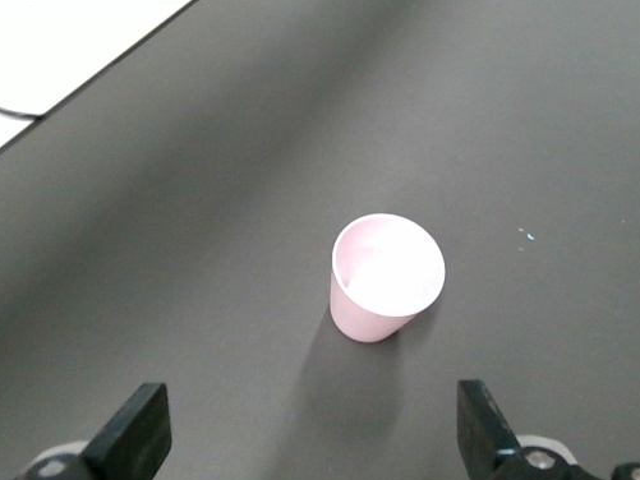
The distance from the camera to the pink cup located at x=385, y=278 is 396 mm.
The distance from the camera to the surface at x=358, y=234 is 348 mm.
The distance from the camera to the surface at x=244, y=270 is 402 mm.
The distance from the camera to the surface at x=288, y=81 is 518 mm.
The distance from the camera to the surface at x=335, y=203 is 447 mm.
